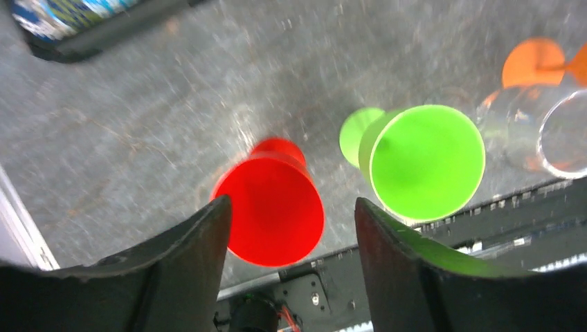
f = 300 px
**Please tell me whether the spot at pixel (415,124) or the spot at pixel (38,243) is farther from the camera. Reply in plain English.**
For the spot at pixel (415,124) versus the spot at pixel (38,243), the deeper object is the spot at pixel (38,243).

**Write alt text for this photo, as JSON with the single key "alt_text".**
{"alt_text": "Looking down past two dark gripper fingers at colourful plastic goblets lying on a grey speckled surface."}

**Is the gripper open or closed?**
Open

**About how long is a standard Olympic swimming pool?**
A standard Olympic swimming pool is 50 metres long.

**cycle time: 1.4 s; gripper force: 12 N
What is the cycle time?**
1.4 s

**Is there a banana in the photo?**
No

